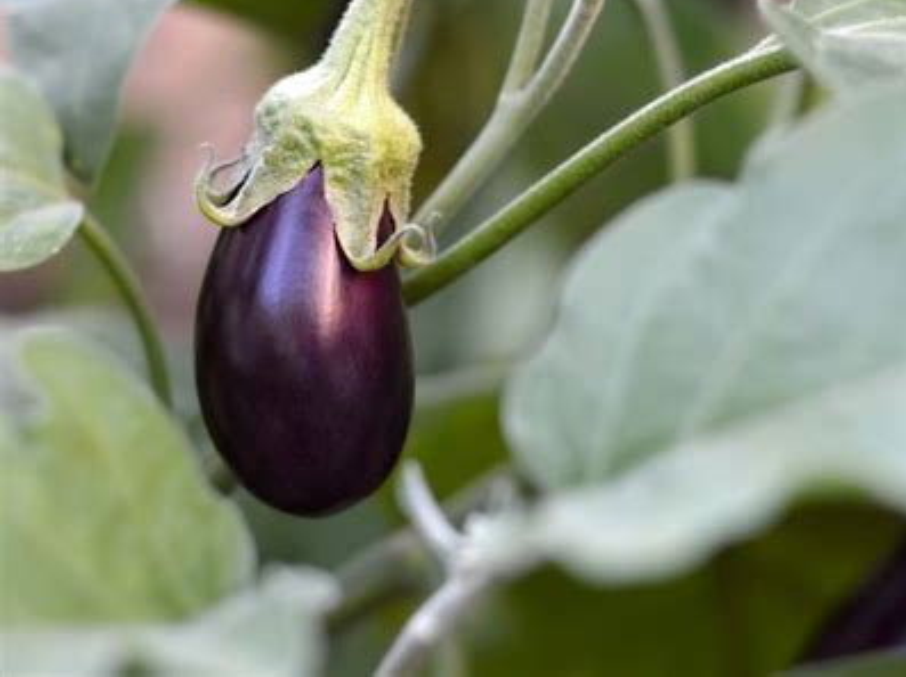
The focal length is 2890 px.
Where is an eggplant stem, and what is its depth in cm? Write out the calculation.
Location: (131, 302)
Edges: (90, 213), (172, 406)
Size in the image = sqrt((172 - 90)^2 + (406 - 213)^2) = 210 px
Actual size: about 5.8 cm
Depth = focal length * actual size / size in the image = 2890 * 5.8 / 210 = 79.8 cm
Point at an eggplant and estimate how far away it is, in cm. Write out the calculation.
Location: (302, 359)
Edges: (284, 194), (325, 514)
Size in the image = sqrt((325 - 284)^2 + (514 - 194)^2) = 323 px
Actual size: about 7.4 cm
Depth = focal length * actual size / size in the image = 2890 * 7.4 / 323 = 66.2 cm
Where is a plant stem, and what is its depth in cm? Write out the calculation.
Location: (596, 165)
Edges: (405, 292), (774, 46)
Size in the image = sqrt((774 - 405)^2 + (292 - 46)^2) = 443 px
Actual size: about 10.4 cm
Depth = focal length * actual size / size in the image = 2890 * 10.4 / 443 = 67.8 cm
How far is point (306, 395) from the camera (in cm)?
65.9
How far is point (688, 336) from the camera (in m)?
0.550
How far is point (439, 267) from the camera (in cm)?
71.3
